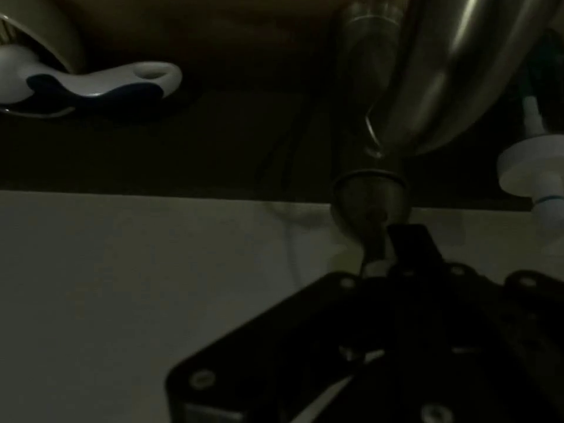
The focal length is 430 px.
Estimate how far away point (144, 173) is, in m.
0.378
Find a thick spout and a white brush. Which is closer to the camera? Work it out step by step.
Thick spout: at (468, 39), depth ≈ 10.5 cm
White brush: at (1, 74), depth ≈ 30.6 cm
Comparison: 10.5 < 30.6
Closer: thick spout
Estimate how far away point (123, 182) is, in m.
0.377
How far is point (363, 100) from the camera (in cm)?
25.4
